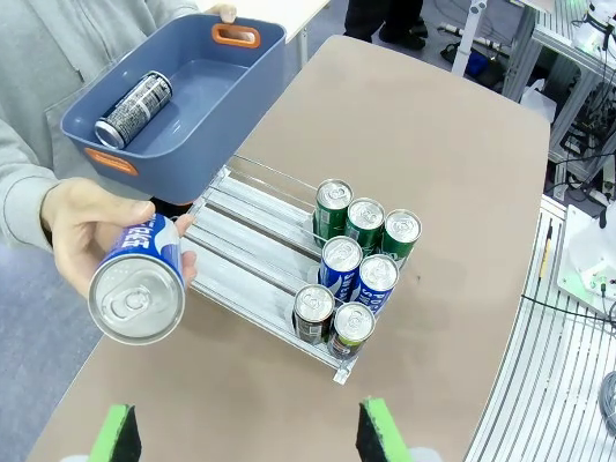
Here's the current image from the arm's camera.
**If you read the image row by row starting at the top edge, which of the dark can seen at (140, 104) or the blue-and-white can seen at (377, 280) comes up first?**
The dark can

**If the dark can seen at (140, 104) were dragged vertically to the bottom of the photo, would the bottom-right quarter contain it?**
No

**After a horizontal flip of the picture, would the blue-and-white can seen at (377, 280) sit further to the left or right than the dark can seen at (140, 104)?**
Left

**Scanning this photo from top to bottom, which of the blue-and-white can seen at (377, 280) or the dark can seen at (140, 104) do you reach last?**
The blue-and-white can

